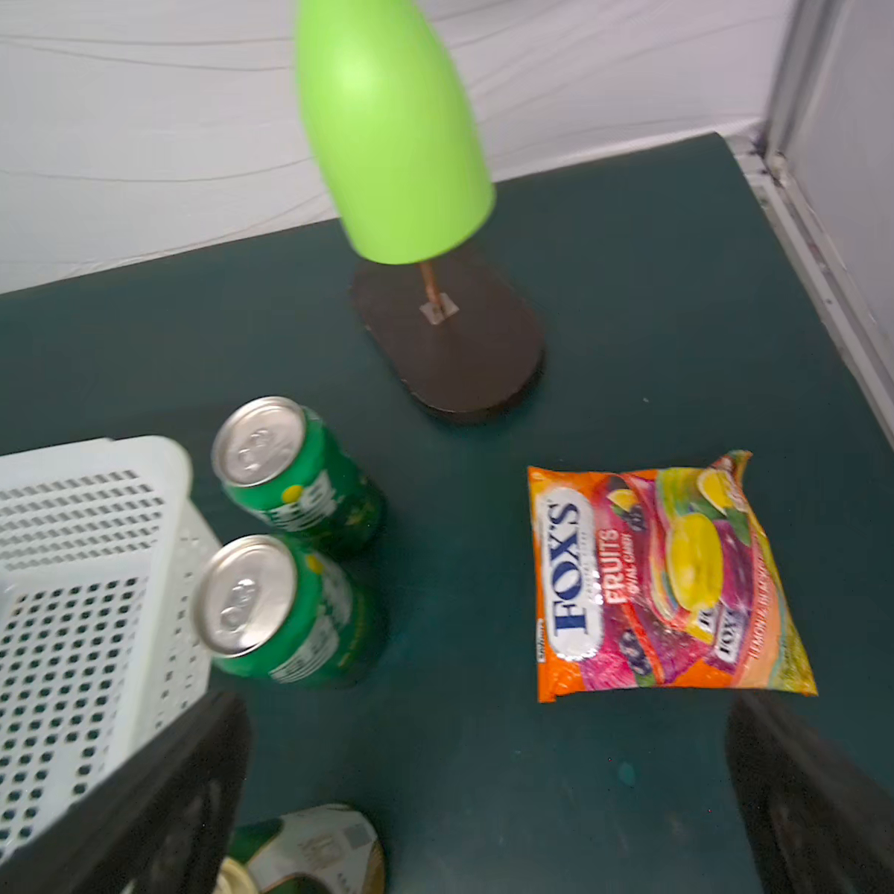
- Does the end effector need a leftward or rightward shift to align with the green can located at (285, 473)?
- left
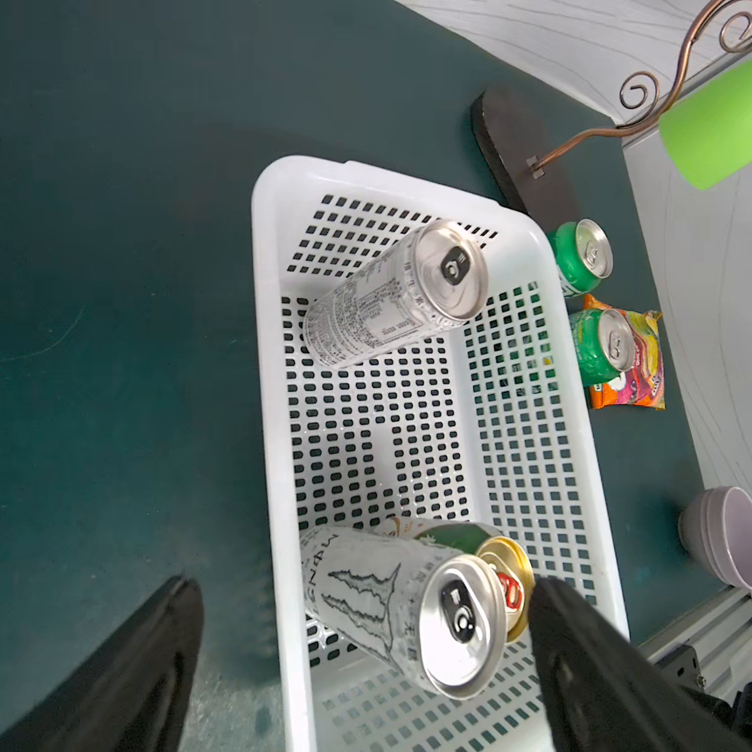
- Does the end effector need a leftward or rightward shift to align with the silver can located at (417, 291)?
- right
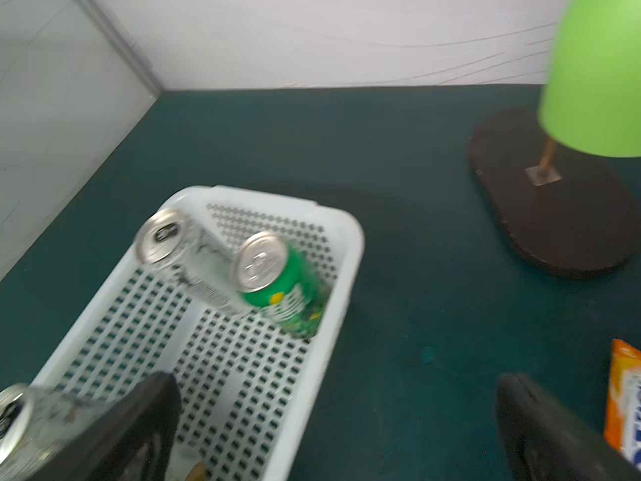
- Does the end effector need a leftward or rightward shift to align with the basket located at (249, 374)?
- left
